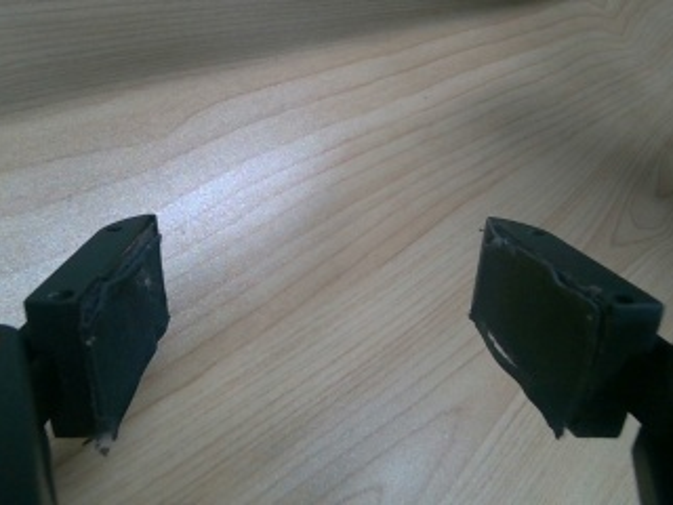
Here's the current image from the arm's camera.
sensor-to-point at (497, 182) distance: 21.2cm
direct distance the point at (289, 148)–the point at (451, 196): 7.3cm
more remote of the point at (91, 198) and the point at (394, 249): the point at (394, 249)
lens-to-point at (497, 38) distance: 25.7cm
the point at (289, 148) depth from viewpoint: 15.9cm
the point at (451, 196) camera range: 19.3cm
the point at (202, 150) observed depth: 14.1cm
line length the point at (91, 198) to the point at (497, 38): 23.1cm
